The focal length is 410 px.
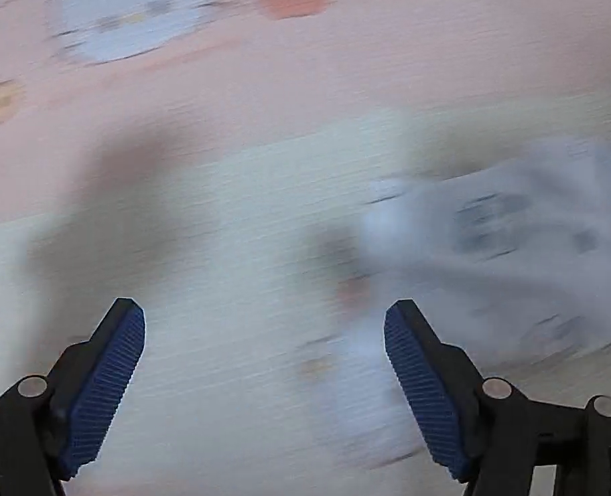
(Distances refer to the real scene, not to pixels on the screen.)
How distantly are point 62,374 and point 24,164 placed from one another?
14.13 inches

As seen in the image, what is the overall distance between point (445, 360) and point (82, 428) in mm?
81

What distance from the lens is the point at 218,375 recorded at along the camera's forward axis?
23.8 centimetres

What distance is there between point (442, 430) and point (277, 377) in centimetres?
16.7

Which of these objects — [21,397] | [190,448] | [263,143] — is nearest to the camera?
[21,397]

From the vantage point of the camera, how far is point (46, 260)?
286 mm

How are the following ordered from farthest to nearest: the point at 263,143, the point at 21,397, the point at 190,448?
the point at 263,143 > the point at 190,448 > the point at 21,397

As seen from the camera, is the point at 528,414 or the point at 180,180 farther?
the point at 180,180

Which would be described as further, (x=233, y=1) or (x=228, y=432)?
(x=233, y=1)

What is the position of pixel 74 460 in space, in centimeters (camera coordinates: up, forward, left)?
(-4.4, 6.4, 4.4)

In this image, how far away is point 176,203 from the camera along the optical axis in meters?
0.29

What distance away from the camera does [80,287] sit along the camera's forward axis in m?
0.27

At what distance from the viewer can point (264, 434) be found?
22.1 centimetres

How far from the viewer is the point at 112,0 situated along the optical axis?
0.33m

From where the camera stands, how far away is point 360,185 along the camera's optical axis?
0.916 ft

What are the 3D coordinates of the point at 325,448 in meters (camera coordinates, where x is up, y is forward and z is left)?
(-0.113, 0.213, -0.013)

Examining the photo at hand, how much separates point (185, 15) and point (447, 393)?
0.41 meters

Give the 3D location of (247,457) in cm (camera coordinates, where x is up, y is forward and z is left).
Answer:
(-12.2, 21.6, 3.0)

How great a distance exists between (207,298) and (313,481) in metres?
0.13

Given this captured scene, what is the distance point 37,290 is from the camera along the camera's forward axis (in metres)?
0.28

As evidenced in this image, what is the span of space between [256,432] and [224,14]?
0.38 m

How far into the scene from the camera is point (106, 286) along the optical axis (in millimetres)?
271
